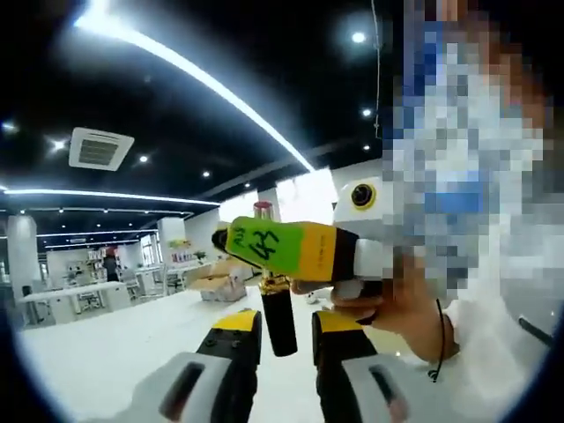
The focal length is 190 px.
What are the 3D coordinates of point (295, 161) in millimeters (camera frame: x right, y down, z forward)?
(239, -1487, 4389)

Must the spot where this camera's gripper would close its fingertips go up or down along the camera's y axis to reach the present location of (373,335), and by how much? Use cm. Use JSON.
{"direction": "down", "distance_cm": 20.2}

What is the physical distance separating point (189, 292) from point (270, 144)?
3361mm

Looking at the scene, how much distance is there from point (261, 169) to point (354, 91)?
2989 millimetres

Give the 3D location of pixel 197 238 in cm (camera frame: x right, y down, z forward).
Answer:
(-314.5, 57.2, 610.1)

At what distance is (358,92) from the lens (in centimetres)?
233.0

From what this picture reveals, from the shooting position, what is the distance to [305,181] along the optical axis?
202.42 inches

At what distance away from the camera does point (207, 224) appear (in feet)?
19.877

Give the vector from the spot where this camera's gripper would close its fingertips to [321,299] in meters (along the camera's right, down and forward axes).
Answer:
(0.135, 0.238, 0.523)

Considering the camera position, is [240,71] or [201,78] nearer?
[201,78]

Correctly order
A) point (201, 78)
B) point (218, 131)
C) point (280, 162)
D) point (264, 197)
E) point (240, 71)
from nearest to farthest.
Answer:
1. point (201, 78)
2. point (240, 71)
3. point (218, 131)
4. point (280, 162)
5. point (264, 197)

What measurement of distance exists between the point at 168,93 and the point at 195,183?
305.2cm

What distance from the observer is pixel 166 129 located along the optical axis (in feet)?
7.096

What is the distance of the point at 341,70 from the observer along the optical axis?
1824 millimetres

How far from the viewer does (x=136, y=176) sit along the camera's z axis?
9.629ft

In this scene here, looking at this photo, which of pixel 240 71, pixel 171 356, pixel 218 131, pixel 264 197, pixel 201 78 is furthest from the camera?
pixel 264 197

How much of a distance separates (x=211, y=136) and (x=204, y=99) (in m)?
0.931

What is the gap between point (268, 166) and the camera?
14.806 ft

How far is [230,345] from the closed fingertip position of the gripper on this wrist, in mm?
62

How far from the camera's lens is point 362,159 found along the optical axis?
459.7cm

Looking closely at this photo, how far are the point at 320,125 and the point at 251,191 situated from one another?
3195 millimetres

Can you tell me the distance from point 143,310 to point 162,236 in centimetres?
443.1

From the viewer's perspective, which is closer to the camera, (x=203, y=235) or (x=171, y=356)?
(x=171, y=356)

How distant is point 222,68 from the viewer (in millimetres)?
1501

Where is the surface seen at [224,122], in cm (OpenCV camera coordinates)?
(-100.0, -161.3, 258.7)

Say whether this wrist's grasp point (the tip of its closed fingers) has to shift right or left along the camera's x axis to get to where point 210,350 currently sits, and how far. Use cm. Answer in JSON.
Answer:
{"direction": "left", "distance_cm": 3.0}
